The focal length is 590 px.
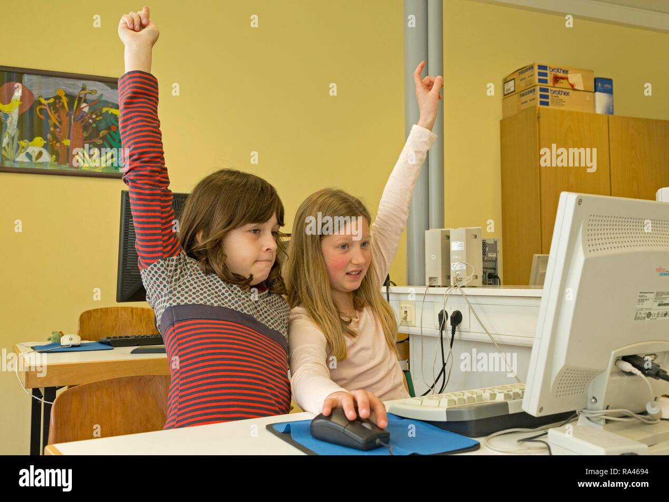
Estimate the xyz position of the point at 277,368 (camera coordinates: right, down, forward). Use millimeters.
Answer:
(-114, 234, 1177)

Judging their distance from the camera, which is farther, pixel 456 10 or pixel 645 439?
pixel 456 10

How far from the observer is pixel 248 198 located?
1.31 m

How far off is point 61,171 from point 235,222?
2361 millimetres

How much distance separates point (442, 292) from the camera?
7.43 feet

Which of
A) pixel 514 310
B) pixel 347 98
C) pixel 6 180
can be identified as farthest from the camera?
pixel 347 98

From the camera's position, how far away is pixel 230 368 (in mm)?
1104

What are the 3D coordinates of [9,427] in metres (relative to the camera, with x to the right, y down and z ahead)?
(-1.70, 0.93, 3.08)

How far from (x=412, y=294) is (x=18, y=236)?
2.14 metres

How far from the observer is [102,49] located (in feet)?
10.9

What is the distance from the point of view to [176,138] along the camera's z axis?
3483mm

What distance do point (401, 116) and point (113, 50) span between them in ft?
6.12

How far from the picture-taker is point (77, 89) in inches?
129

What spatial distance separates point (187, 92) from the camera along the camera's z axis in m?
3.52

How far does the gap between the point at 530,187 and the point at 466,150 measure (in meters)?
0.52

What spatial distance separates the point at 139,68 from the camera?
122 centimetres

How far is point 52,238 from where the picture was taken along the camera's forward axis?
3.20 meters

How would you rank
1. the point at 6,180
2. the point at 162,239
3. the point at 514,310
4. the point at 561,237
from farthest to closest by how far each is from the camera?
the point at 6,180
the point at 514,310
the point at 162,239
the point at 561,237

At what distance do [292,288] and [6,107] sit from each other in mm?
2489

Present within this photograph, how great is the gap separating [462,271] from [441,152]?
734 mm

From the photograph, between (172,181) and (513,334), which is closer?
(513,334)

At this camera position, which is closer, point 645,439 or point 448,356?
point 645,439

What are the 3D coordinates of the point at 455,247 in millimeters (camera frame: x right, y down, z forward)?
(494, -14, 2399)
